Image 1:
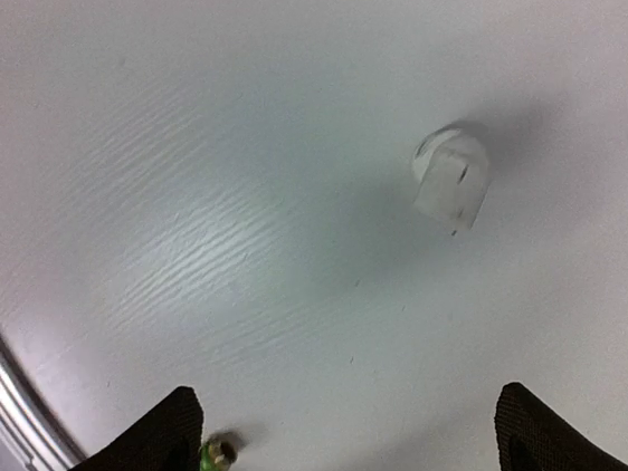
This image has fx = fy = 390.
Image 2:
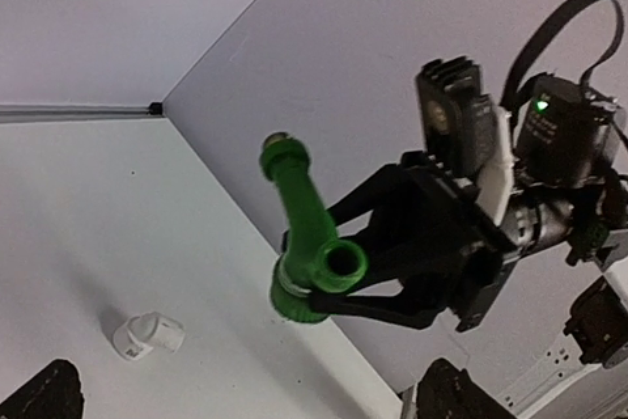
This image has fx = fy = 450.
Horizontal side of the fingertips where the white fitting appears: left
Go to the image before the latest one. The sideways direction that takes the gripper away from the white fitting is left.
